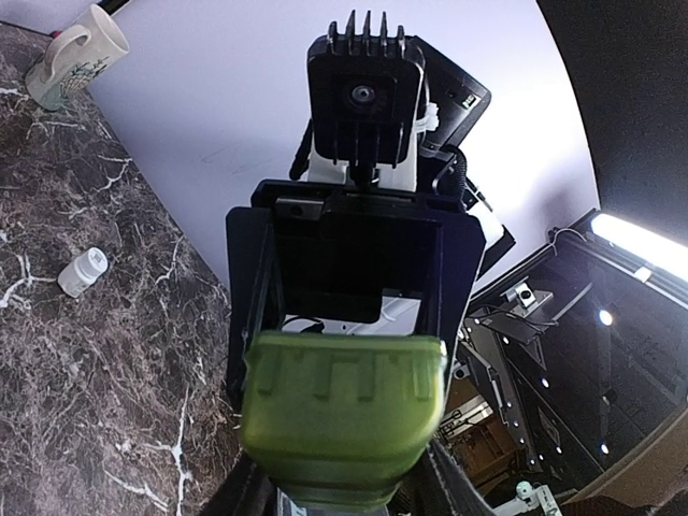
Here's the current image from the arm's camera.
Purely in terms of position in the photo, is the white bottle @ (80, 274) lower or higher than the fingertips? higher
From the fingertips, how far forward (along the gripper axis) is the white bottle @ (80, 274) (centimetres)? about 18.9 centimetres
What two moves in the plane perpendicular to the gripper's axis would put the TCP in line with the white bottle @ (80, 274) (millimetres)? left 237 millimetres and down 41 millimetres
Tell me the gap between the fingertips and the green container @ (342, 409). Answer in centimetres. about 4.2 centimetres
